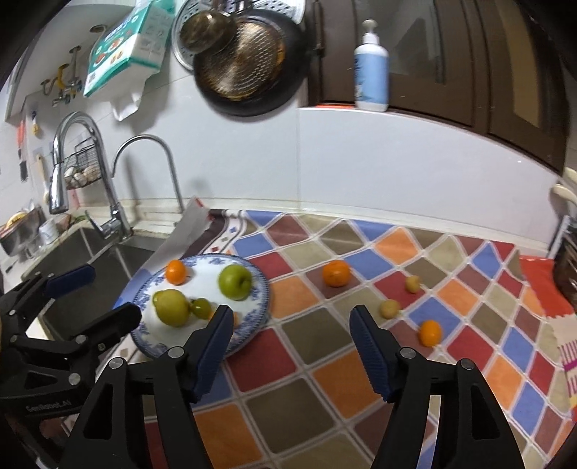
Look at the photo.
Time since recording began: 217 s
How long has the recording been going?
It has been going for 217 s.
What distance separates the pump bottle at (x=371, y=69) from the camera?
10.5 inches.
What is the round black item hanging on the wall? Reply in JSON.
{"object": "frying pan"}
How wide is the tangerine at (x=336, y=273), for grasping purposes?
1.7 inches.
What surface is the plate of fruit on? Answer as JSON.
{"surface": "counter with a colourful checkered tile pattern"}
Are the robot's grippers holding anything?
No, they're empty
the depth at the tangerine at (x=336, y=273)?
12.1 inches.
